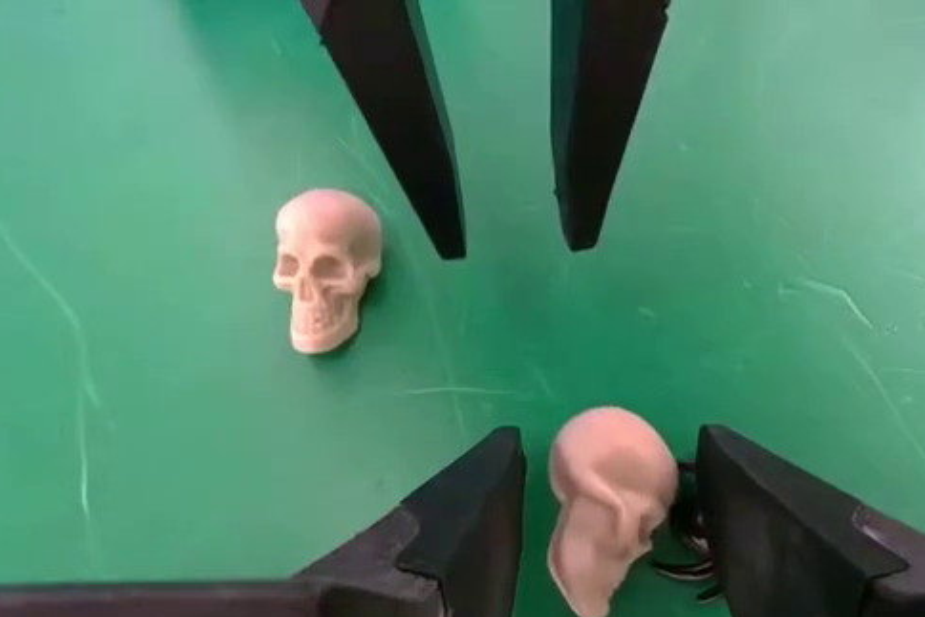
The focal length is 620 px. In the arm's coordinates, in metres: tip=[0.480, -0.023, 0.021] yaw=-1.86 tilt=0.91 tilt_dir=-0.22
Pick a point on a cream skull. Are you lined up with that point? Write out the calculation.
Cream skull: at (606, 507)
Where the gripper would land, going straight down: (609, 456)
Gap right in the image ≈ 0.000 m
Gap up in the image ≈ -0.009 m
Image right, in the arm's axes = (cos(yaw), sin(yaw)) = (cos(-1.86), sin(-1.86)) = (-0.285, -0.958)
Image up, in the arm's axes = (-sin(yaw), cos(yaw)) = (0.958, -0.285)
Move = gap right × image right + gap up × image up = 0.000 × (-0.285, -0.958) + (-0.009) × (0.958, -0.285) = (-0.009, 0.003) m
Target = tip + move = (0.480, -0.023) + (-0.009, 0.003) = (0.471, -0.020) m
Length of the move = √((-0.009)² + 0.003²) = 0.009 m
Lined up (within 0.02 m)? 0.009 < 0.02, so yes
